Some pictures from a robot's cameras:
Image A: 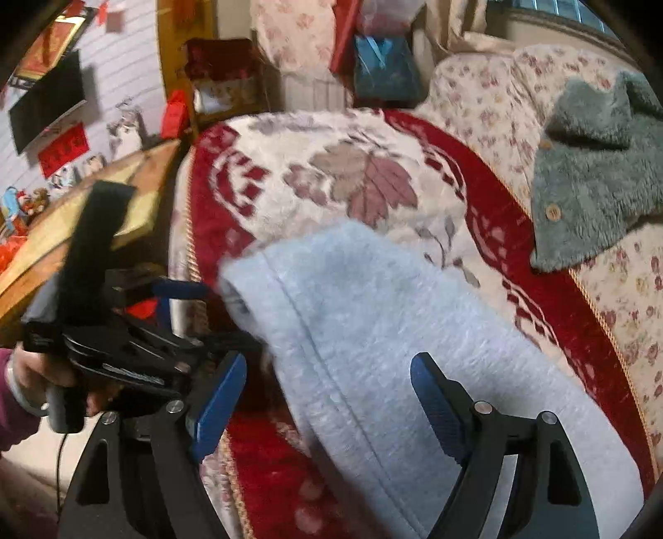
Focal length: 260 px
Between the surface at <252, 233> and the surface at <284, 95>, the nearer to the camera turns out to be the surface at <252, 233>.
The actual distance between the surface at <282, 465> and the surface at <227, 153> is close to 0.383 meters.
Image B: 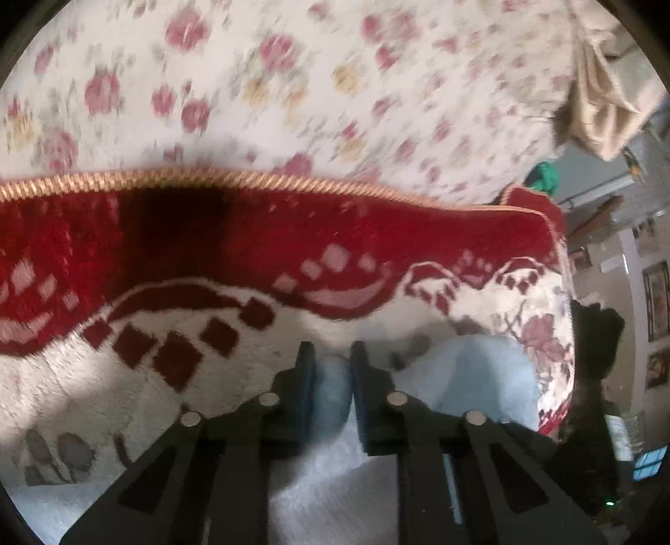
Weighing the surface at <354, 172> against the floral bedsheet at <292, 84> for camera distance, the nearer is the floral bedsheet at <292, 84>.
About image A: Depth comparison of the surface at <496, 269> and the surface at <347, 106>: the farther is the surface at <347, 106>.
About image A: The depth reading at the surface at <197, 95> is 0.852 meters.
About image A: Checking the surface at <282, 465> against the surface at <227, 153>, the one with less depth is the surface at <282, 465>.
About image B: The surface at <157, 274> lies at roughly 0.148 meters from the camera.
